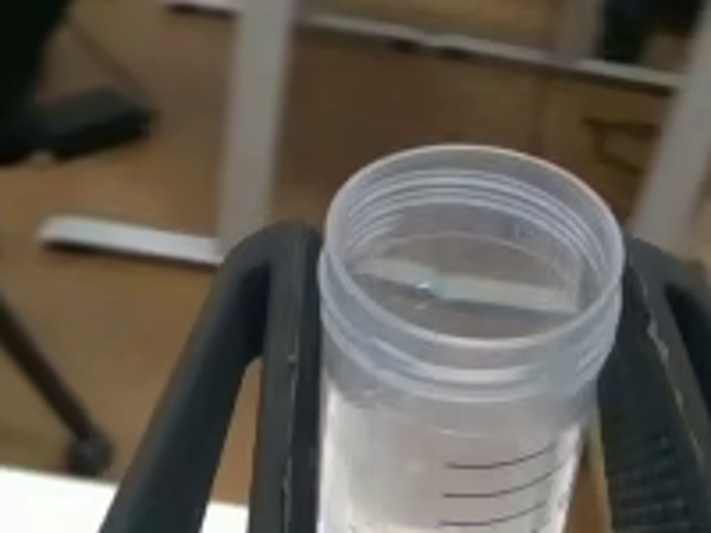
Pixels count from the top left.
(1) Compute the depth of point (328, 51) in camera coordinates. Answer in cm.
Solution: Approximately 244.4 cm.
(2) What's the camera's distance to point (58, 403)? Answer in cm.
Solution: About 130.0 cm.
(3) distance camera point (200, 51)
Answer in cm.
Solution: Roughly 234.8 cm.
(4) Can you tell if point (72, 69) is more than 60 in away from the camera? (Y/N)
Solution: Y
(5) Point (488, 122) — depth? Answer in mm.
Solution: Approximately 2275 mm.
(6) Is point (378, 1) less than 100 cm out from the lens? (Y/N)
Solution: N
